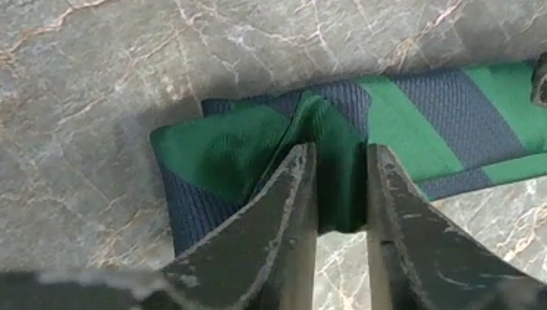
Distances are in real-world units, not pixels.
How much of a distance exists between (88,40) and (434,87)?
0.095m

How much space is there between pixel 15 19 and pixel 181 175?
51 millimetres

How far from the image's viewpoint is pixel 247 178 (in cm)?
16.0

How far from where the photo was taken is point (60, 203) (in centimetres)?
15.5

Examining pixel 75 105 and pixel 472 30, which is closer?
pixel 75 105

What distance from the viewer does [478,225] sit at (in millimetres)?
213

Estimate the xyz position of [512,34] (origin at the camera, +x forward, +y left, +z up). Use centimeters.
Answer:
(21.1, -8.4, 4.2)

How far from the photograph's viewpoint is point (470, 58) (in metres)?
0.204

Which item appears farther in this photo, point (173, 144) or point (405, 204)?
point (173, 144)

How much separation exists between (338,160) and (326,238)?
36 millimetres

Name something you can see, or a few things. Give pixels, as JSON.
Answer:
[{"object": "plaid tie", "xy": [437, 115]}]

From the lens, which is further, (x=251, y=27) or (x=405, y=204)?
(x=251, y=27)

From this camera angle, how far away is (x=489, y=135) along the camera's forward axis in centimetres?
19.2

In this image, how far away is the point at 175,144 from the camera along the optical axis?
157 mm

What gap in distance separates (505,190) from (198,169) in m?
0.115

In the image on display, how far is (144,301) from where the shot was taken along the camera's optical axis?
1.43 inches

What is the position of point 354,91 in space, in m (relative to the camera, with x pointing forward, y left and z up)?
(0.172, -0.022, 0.017)

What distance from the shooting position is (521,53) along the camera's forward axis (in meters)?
0.214
